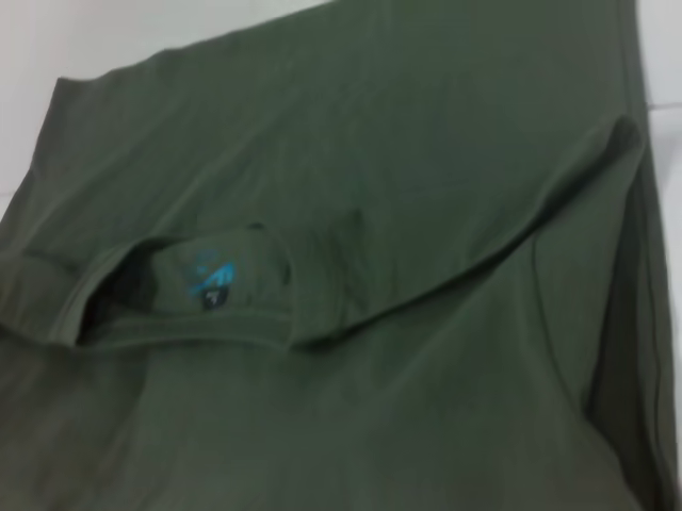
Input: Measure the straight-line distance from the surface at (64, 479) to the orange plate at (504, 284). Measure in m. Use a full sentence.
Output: I can't spot any orange plate.
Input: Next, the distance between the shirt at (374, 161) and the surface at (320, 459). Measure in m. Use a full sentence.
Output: In the real scene, the shirt at (374, 161) and the surface at (320, 459) are separated by 0.191 m, point to point.
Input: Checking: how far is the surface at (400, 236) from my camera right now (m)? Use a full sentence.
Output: Seen from the camera, the surface at (400, 236) lies at a depth of 0.373 m.
